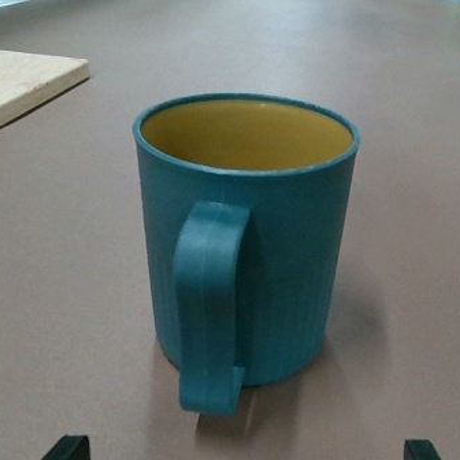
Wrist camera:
Actual length of the cup @ (248, 212), please. [inches] Format: JSON
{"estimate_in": 4.6}
Not the length, the width: how wide is the cup @ (248, 212), in inches? Format: JSON
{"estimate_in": 2.8}
How far away from the viewer does the cup @ (248, 212) sit, in inches? Format: JSON
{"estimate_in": 6.3}
